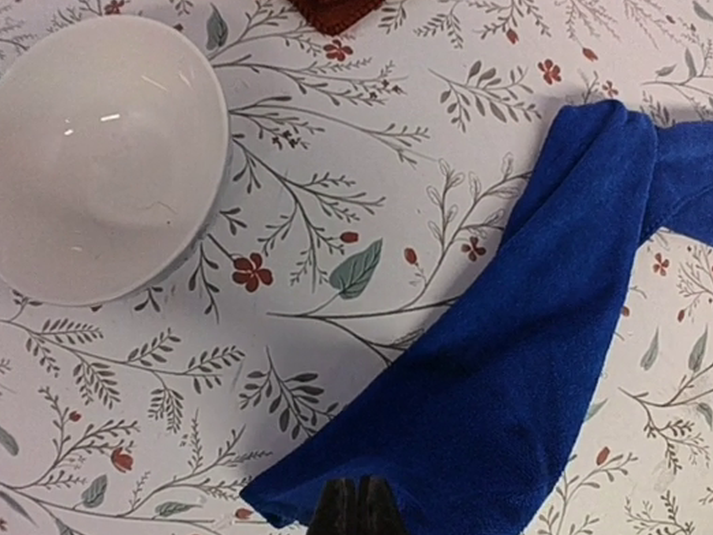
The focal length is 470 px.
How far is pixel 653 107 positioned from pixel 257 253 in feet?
0.881

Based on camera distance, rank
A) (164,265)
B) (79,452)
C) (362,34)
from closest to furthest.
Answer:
(164,265), (79,452), (362,34)

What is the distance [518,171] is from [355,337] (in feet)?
0.405

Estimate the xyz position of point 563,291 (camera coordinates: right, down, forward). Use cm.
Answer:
(10.2, 1.2, 21.3)

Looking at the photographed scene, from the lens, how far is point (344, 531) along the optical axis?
0.072 metres

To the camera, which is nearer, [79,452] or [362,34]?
[79,452]

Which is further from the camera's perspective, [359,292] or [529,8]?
[529,8]

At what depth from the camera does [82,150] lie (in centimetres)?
18.5

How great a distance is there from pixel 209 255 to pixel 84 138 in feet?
0.271

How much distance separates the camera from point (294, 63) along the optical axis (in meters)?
0.229

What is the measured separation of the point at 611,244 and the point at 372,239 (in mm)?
125

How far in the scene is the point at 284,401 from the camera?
0.211m

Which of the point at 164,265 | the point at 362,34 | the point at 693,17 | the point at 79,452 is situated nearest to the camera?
the point at 164,265

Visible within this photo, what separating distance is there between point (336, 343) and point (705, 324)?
239 mm

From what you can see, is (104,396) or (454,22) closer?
(104,396)

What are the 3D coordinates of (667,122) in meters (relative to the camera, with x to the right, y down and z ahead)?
(0.210, -0.098, 0.256)

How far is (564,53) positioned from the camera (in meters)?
0.251

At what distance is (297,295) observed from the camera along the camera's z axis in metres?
0.217

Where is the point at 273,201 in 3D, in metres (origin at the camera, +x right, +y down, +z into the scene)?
(-0.040, -0.032, 0.220)

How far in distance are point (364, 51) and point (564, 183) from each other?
0.418ft

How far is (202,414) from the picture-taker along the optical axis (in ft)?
0.675

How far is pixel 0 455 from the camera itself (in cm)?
18.8

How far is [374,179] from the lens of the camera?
0.745 ft
